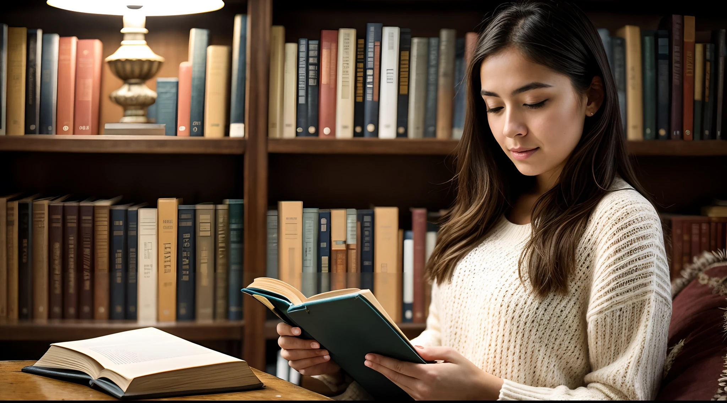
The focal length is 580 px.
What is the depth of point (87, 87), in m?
1.49
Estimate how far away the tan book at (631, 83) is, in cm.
149.3
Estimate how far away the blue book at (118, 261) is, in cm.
150.0
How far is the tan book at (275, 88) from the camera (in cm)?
146.9
